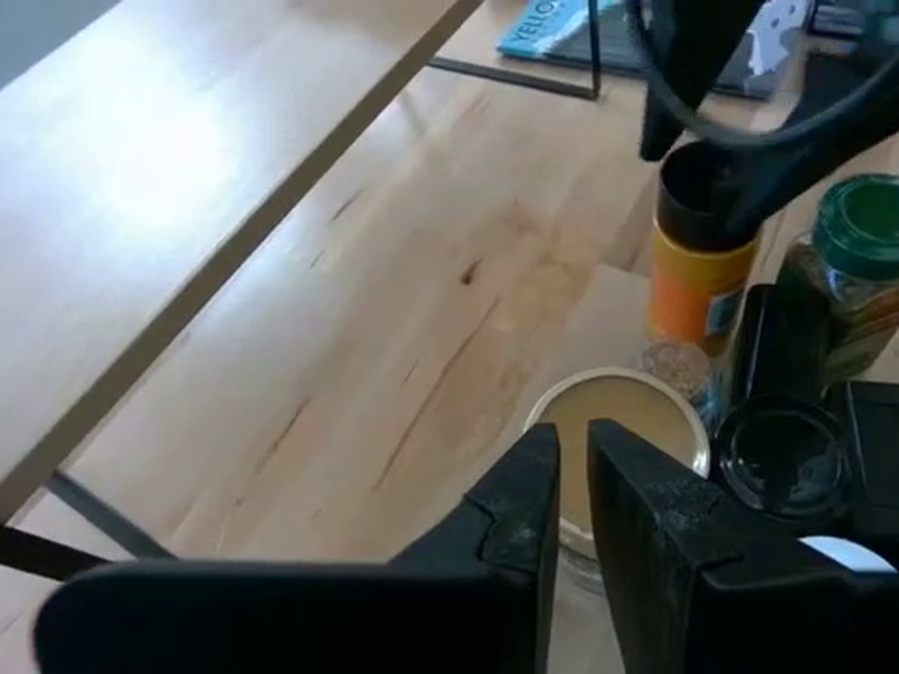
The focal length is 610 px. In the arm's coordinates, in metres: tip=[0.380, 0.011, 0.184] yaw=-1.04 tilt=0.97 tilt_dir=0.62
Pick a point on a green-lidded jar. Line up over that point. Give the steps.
Green-lidded jar: pixel (866, 253)
Spot straight below the gripper: (594, 632)
Offset right in the image ~ 0.111 m
Offset up in the image ~ 0.106 m
Image right, in the arm's axes = (cos(yaw), sin(yaw)) = (cos(-1.04), sin(-1.04)) = (0.506, -0.862)
Image up, in the arm's axes = (-sin(yaw), cos(yaw)) = (0.862, 0.506)
Move = offset right * image right + offset up * image up = 0.111 * (0.506, -0.862) + 0.106 * (0.862, 0.506) = (0.148, -0.042) m
New position = tip + move = (0.380, 0.011) + (0.148, -0.042) = (0.528, -0.031) m
Distance to move = sqrt(0.148**2 + (-0.042)**2) = 0.154 m
Lined up before moving (within 0.02 m)? 0.154 >= 0.02, so no
